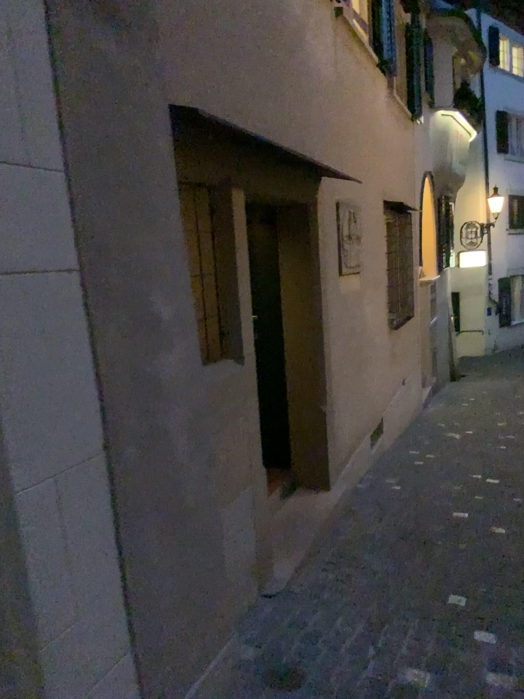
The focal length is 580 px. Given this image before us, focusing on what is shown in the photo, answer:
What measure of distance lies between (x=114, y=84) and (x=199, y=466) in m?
1.03

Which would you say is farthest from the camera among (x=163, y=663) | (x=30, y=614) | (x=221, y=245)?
(x=221, y=245)

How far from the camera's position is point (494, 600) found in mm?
2979

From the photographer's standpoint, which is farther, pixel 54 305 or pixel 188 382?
pixel 188 382

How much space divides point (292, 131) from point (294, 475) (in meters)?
2.44

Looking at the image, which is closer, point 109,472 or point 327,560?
point 109,472

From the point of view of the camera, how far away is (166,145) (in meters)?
1.60

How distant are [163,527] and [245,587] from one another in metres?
0.65

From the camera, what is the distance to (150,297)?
148 centimetres

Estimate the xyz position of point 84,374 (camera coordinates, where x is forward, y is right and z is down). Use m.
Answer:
(1.25, -0.38, 0.07)

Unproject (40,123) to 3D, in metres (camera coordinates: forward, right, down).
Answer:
(1.16, -0.44, -0.44)

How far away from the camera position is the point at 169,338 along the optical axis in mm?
1531

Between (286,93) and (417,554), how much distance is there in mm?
2962

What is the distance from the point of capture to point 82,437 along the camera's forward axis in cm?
123

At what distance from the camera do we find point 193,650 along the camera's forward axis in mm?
1597

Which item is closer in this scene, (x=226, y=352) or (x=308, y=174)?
(x=226, y=352)

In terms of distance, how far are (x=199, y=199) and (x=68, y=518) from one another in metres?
1.89

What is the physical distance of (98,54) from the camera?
1333 mm

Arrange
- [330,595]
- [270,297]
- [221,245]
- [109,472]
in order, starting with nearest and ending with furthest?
1. [109,472]
2. [221,245]
3. [330,595]
4. [270,297]

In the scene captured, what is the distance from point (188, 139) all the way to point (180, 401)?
52.2 inches

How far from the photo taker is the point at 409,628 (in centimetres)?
272

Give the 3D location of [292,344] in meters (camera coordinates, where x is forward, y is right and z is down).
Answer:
(4.25, 0.23, 0.02)

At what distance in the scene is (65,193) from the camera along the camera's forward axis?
1217mm
